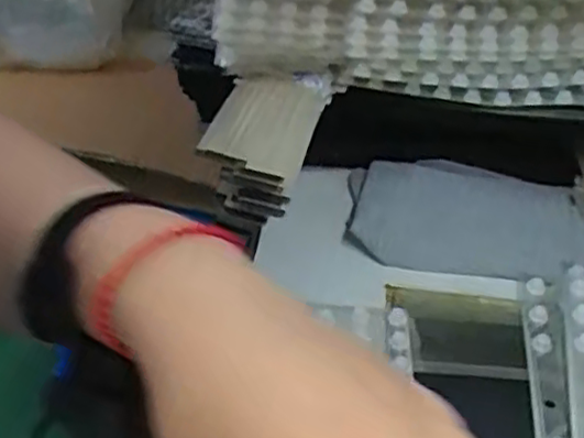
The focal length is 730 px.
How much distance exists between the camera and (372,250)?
1.482 feet

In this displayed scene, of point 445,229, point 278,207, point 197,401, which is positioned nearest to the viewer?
point 197,401

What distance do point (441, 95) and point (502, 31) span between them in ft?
0.174

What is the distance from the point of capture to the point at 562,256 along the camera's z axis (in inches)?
17.86

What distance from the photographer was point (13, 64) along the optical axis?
97.3 cm

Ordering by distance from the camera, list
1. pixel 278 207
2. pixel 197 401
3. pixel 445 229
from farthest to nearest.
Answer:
pixel 445 229 → pixel 278 207 → pixel 197 401

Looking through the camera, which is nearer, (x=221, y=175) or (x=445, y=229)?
(x=221, y=175)

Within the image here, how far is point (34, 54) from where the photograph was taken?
3.061 ft

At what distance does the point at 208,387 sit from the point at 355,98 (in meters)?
0.281

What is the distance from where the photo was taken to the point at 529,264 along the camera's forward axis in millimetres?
451

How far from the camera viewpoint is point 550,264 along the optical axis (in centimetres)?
45.0

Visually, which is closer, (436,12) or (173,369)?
(173,369)

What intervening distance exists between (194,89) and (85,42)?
49.7 centimetres

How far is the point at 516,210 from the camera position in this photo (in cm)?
49.2

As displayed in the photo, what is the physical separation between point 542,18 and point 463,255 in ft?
0.514

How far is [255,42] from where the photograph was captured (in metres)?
0.438

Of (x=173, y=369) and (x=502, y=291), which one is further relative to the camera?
(x=502, y=291)

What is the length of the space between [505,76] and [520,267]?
4.76 inches

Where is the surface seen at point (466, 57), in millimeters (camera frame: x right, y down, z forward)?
(108, -99, 447)

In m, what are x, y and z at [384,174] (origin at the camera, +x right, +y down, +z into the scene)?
(0.065, -0.032, 0.516)

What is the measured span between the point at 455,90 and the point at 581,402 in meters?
0.207

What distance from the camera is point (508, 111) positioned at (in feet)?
1.523

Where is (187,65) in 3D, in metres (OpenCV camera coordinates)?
(-0.068, -0.100, 0.484)
